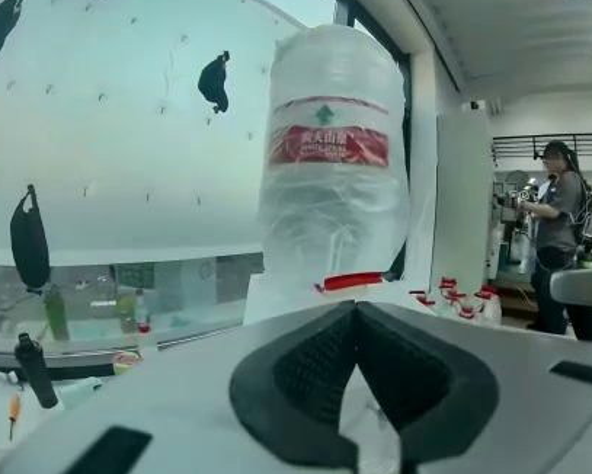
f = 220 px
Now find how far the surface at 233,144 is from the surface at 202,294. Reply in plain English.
They're about 63.9 cm apart.
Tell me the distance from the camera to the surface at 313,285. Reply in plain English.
Around 34.4 cm.
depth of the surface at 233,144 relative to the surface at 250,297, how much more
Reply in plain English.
Something like 47.8 cm.
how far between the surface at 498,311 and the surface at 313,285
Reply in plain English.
Close to 150.6 cm.
